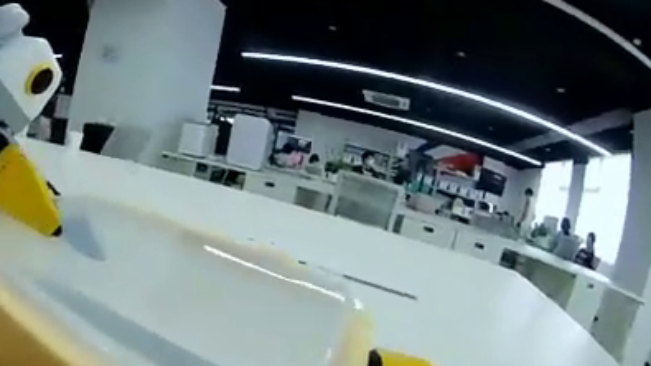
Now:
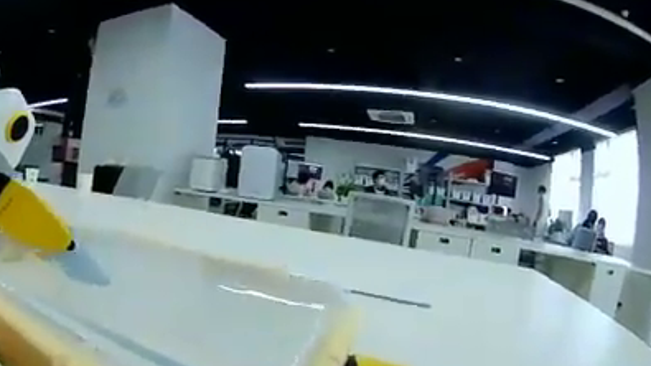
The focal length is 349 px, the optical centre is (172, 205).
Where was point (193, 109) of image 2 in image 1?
[187, 73]
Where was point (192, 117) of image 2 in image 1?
[185, 81]
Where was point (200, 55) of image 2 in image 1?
[199, 20]
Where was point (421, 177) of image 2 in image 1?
[410, 162]
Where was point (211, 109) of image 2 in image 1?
[206, 75]
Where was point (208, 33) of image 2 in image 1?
out of view
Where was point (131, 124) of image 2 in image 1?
[124, 83]
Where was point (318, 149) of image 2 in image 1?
[310, 123]
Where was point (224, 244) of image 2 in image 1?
[216, 215]
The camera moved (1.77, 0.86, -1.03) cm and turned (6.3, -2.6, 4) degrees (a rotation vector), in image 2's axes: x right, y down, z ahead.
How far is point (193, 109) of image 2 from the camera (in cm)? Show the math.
Match in image 1: (187, 73)
Lens distortion: too large to triangulate
Estimated depth ≈ 359.3 cm
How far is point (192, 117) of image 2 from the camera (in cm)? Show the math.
Match in image 1: (185, 81)
Lens distortion: small
Corrected for the turn = (185, 81) rotated by (-6.3, 2.6, -4) degrees = (193, 121)
Parallax in y = 121 - 117 = 4 px, too small to triangulate
Estimated depth ≈ 358.5 cm
